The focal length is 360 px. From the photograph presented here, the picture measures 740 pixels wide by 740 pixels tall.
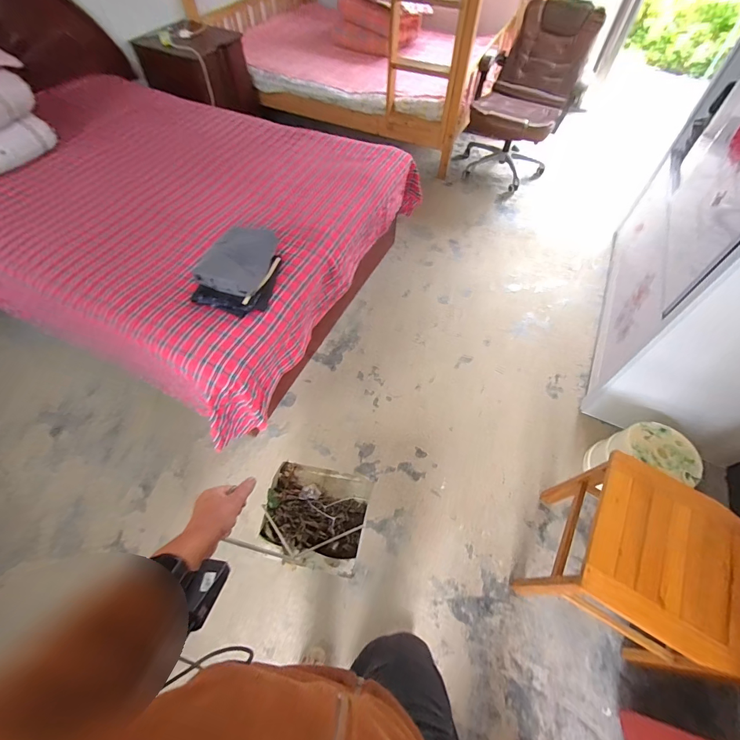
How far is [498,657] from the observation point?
1.112 meters

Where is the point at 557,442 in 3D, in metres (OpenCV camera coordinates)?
(0.788, 0.307, 1.525)

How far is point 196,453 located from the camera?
144.3 cm

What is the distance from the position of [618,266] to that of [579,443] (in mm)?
1101

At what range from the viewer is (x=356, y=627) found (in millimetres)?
1148

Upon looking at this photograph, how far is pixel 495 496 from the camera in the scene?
137.3cm

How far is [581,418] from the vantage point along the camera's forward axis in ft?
5.132

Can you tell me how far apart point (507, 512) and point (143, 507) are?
1.352m

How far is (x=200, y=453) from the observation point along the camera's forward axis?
144.4cm

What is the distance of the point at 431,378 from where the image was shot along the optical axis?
169.0 cm

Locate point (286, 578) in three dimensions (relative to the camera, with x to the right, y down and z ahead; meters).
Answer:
(-0.275, 0.684, 1.187)

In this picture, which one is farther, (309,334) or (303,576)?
(309,334)

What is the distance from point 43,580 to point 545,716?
5.501ft

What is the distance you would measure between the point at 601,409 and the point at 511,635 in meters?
0.918

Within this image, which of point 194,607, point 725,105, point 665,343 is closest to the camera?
point 194,607

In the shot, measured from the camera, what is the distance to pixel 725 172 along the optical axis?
1.243 metres

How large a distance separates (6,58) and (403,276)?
6.949 ft

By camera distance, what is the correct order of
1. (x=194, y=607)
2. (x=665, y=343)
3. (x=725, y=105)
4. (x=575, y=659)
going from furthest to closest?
(x=725, y=105) > (x=665, y=343) > (x=575, y=659) > (x=194, y=607)

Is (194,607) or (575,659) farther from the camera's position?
(575,659)

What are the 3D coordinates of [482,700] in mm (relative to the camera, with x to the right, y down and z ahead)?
(328, 961, 1053)

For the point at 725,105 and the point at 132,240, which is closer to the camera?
the point at 132,240

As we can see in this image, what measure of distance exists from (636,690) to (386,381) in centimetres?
130.8

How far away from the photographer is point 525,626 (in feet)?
3.785
